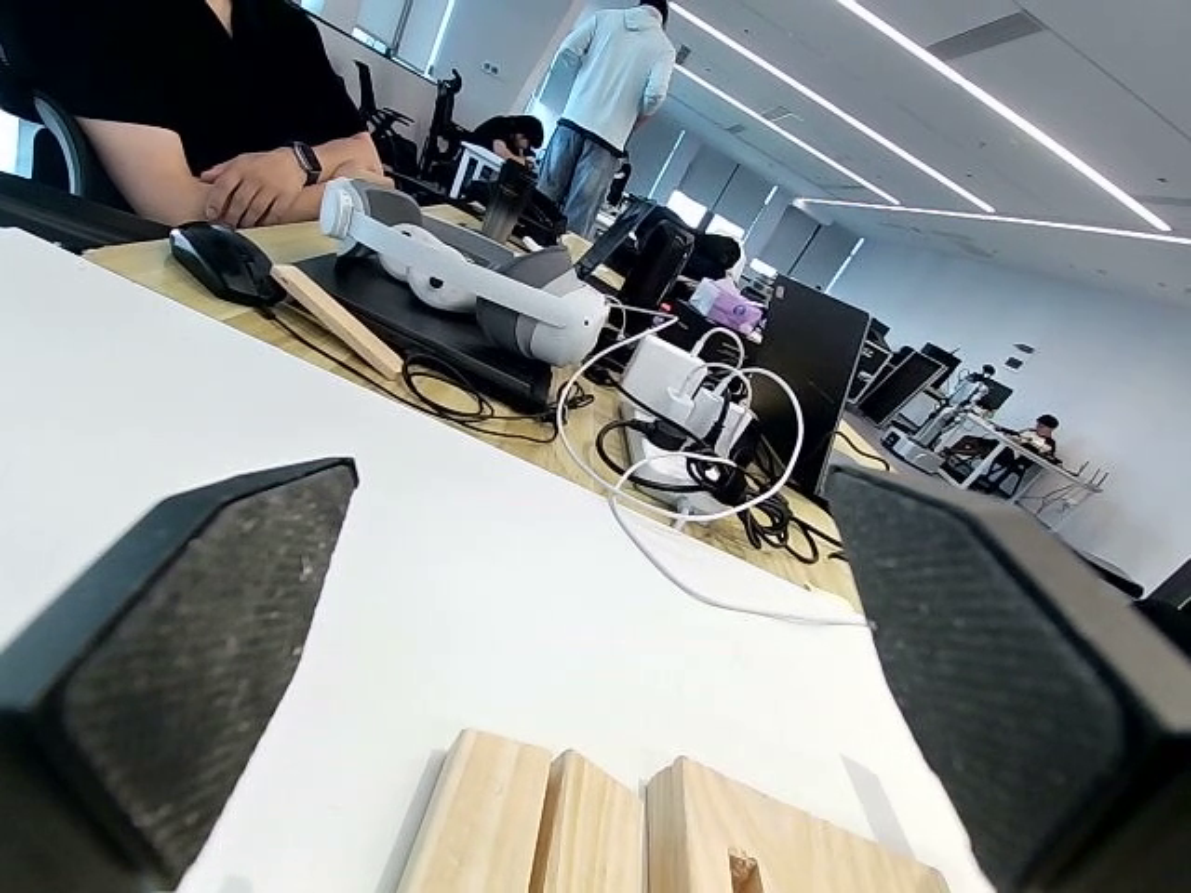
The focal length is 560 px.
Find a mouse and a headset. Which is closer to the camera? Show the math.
Mouse: at (216, 255), depth ≈ 46.9 cm
Headset: at (531, 306), depth ≈ 54.2 cm
Compare the depths: 46.9 < 54.2
Answer: mouse
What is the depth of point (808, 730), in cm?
35.0
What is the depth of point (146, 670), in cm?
5.2
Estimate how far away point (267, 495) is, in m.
0.070
